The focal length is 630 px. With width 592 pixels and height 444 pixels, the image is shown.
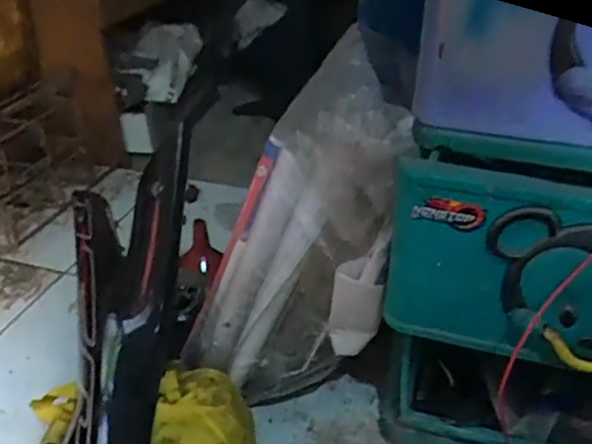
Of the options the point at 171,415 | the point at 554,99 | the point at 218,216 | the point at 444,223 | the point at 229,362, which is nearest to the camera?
the point at 554,99

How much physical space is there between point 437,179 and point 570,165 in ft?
0.411

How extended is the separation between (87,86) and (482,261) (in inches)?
40.94

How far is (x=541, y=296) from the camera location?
1.899ft

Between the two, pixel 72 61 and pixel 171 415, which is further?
pixel 72 61

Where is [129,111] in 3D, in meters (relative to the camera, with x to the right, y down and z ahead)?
(-0.385, -0.256, 1.453)

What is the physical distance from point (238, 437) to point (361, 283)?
226mm

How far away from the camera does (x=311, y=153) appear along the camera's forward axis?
0.644 metres

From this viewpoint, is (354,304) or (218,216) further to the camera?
(218,216)

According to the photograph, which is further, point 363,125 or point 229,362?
point 229,362

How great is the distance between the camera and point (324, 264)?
681mm

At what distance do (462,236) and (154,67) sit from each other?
103.5cm

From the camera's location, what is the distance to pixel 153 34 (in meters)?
1.401

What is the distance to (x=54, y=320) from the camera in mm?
966

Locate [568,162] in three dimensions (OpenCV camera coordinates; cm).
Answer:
(24.8, -5.4, 57.0)

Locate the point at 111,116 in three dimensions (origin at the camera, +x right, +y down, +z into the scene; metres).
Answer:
(-0.411, -0.236, 1.394)

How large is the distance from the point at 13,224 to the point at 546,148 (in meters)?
1.018

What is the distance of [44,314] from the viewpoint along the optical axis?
38.16 inches

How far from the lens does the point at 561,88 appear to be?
1.677 feet

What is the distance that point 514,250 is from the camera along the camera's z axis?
0.567 meters

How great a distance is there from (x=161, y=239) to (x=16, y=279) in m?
0.487

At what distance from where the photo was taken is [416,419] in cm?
79.7

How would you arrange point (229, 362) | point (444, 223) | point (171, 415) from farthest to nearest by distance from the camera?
point (229, 362) → point (171, 415) → point (444, 223)
